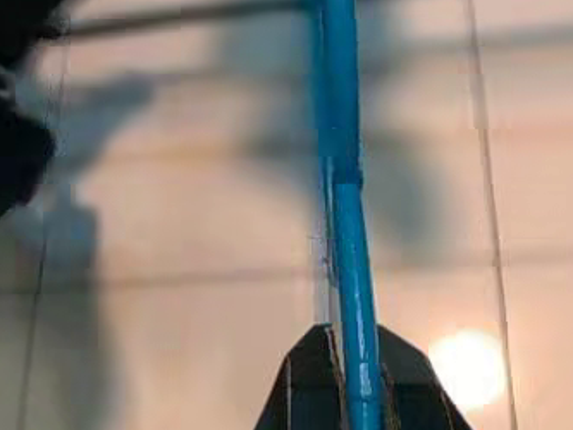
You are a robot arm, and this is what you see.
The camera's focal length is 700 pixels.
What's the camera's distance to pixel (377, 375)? 7.9 centimetres
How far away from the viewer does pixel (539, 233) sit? 73.8 centimetres
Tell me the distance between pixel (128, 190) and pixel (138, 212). 3.4 centimetres
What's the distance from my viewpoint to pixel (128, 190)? 87.1 centimetres
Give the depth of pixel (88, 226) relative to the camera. 86.8 centimetres
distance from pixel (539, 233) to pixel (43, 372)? 58.8 centimetres
